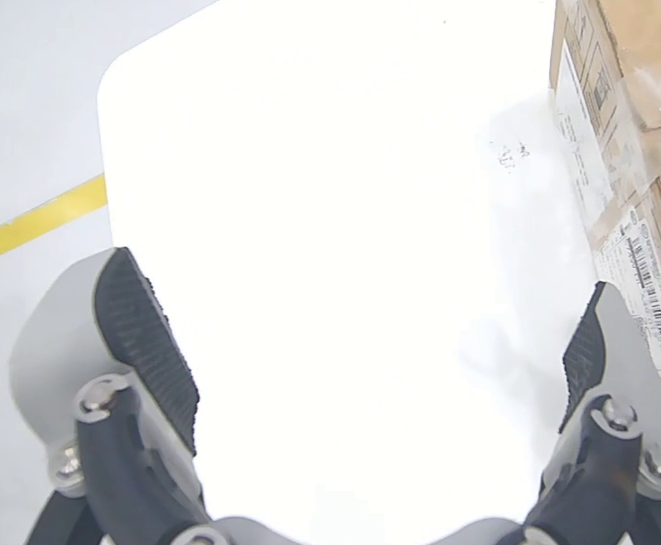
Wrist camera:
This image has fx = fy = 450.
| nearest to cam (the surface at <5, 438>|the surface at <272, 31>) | surface at <272, 31> |
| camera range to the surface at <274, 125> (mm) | 434 |
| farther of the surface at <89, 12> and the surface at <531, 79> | surface at <89, 12> |
